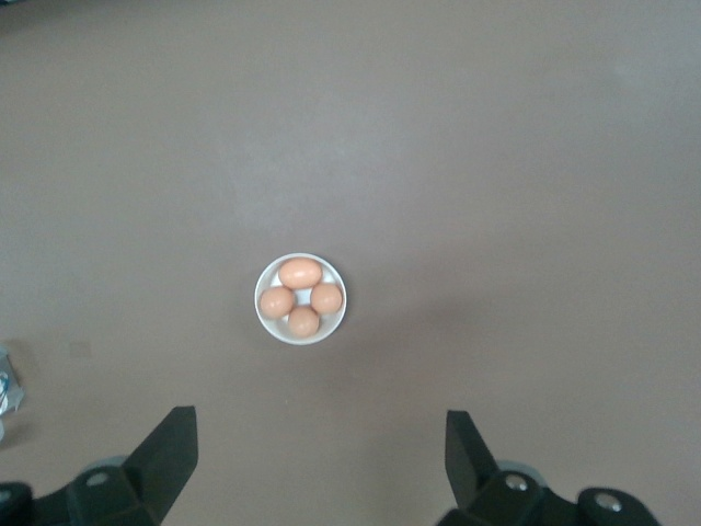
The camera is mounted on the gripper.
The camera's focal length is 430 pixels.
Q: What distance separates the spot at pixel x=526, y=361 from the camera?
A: I'd say 61.9 centimeters.
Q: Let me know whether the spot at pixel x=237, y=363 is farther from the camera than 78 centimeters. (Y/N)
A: N
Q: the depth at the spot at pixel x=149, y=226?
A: Depth: 58.3 centimeters.
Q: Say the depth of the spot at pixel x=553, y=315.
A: Maybe 61.1 centimeters.
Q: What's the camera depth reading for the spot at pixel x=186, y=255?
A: It's about 58.9 centimeters away.
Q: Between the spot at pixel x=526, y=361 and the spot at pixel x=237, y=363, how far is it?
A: Around 42.1 centimeters.
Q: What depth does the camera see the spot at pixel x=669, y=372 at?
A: Roughly 62.5 centimeters from the viewpoint.
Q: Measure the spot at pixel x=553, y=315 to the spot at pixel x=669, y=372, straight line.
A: It's about 20.2 centimeters.
